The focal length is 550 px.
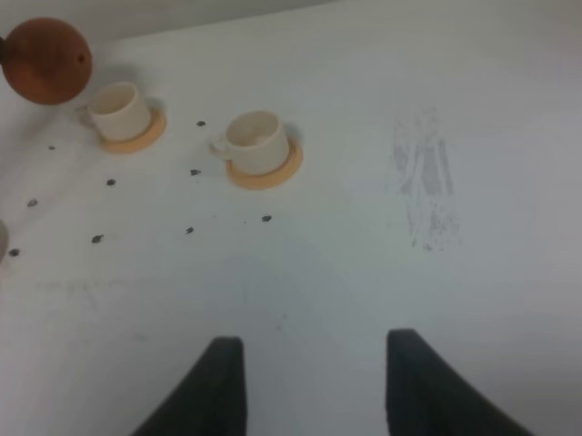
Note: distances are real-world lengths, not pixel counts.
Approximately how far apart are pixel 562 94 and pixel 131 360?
0.43 metres

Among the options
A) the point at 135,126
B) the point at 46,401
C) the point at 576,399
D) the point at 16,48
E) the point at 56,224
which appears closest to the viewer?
the point at 576,399

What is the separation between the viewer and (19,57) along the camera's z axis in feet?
1.61

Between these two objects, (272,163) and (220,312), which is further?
(272,163)

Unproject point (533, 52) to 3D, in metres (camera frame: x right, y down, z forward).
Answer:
(0.240, -0.166, 0.544)

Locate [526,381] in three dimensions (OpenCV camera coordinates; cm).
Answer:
(14.7, 10.0, 34.2)

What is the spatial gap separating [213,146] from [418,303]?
0.25 meters

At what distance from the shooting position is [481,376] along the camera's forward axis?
1.150ft

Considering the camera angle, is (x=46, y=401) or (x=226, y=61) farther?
(x=226, y=61)

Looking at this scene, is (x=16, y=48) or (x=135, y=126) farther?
(x=135, y=126)

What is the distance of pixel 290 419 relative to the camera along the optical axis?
35.9 centimetres

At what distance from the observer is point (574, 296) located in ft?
1.22

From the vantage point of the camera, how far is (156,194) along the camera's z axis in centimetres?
52.7

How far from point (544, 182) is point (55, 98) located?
0.44 meters

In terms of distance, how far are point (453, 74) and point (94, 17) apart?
485 millimetres

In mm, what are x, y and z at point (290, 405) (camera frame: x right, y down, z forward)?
(1, 122, 365)

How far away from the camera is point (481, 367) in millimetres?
354

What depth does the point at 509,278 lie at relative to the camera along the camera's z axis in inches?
15.39

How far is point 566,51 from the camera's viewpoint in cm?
53.4

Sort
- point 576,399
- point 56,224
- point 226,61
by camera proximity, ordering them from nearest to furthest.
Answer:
point 576,399 < point 56,224 < point 226,61

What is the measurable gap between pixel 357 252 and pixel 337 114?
17.4 cm

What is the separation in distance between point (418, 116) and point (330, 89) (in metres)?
0.10

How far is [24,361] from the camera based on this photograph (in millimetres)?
434
